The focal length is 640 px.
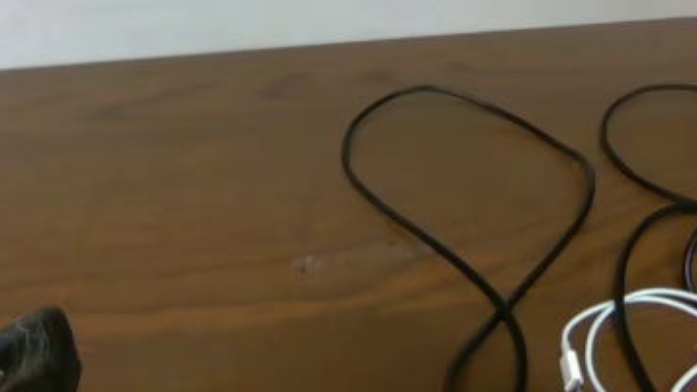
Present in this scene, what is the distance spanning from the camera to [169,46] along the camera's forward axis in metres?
0.602

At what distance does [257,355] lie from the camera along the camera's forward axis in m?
0.317

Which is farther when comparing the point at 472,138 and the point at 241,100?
the point at 241,100

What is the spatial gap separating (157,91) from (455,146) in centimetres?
26.4

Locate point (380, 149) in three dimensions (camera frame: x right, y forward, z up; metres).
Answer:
(0.024, 0.460, 0.034)

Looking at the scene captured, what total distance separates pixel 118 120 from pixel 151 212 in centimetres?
13.5

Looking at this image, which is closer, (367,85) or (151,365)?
(151,365)

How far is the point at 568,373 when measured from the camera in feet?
0.967

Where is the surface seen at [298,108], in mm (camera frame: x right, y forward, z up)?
(-40, 514, 71)

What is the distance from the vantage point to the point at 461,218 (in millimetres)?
393

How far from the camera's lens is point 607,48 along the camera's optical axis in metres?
0.589

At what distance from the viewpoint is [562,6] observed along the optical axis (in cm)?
62.3

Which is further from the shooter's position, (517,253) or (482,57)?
(482,57)

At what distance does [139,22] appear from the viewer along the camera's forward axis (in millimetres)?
585

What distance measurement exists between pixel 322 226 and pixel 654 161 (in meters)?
0.237

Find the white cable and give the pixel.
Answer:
(572,365)

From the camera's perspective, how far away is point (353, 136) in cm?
47.7

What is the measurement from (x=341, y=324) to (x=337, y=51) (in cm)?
34.0

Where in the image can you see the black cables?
[472, 134]
